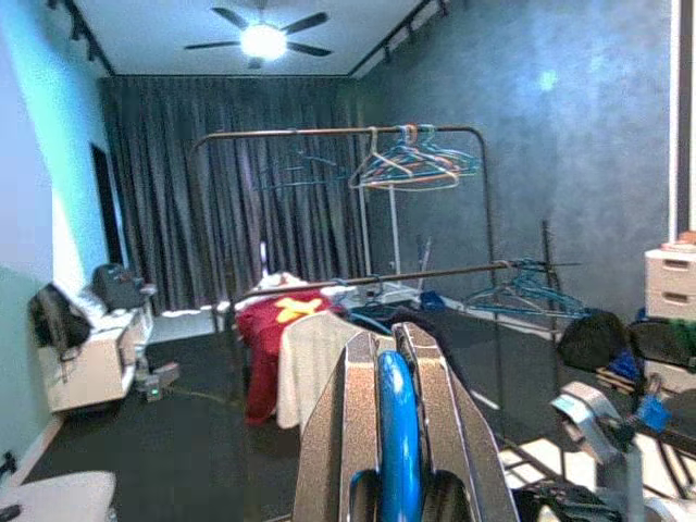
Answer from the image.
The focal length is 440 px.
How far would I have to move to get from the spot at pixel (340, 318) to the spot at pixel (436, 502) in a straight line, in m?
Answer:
About 1.086 metres.
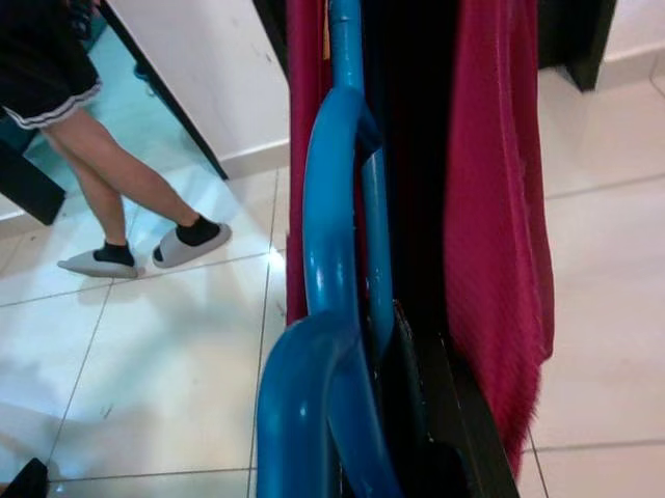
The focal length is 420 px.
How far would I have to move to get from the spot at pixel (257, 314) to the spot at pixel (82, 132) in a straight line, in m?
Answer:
About 0.570 metres.
